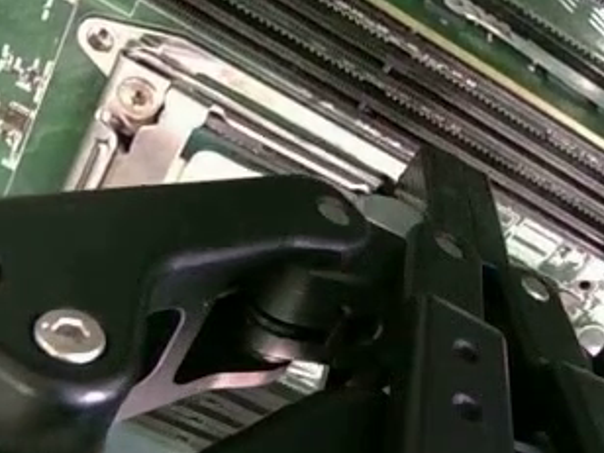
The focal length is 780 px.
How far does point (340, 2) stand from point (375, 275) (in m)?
0.066

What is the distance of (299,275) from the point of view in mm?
105

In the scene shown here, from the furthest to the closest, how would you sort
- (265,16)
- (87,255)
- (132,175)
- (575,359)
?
(132,175)
(265,16)
(575,359)
(87,255)

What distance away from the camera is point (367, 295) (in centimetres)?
11.0

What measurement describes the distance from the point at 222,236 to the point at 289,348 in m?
0.022

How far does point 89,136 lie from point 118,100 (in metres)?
0.013

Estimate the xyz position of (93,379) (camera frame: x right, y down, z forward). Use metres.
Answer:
(-0.018, 0.014, 0.071)

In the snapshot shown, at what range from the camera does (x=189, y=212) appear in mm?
98

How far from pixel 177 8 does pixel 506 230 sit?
0.288 feet

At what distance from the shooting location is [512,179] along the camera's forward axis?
168 millimetres

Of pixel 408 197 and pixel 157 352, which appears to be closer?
pixel 157 352

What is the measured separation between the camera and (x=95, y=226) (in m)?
0.089

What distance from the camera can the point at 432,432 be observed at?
74 mm

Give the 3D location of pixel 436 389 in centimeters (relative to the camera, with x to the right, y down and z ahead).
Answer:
(1.4, 1.7, 8.0)

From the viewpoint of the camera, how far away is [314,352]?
11.1 cm

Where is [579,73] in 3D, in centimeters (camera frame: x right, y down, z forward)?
(5.2, -2.9, 14.3)

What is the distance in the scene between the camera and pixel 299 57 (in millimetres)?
160

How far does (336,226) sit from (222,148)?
7.0 cm

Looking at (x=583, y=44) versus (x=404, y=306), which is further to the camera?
(x=583, y=44)

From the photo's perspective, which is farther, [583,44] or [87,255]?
[583,44]

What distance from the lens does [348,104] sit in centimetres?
16.4

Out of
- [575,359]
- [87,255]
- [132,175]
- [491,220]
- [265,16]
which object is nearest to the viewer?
[87,255]
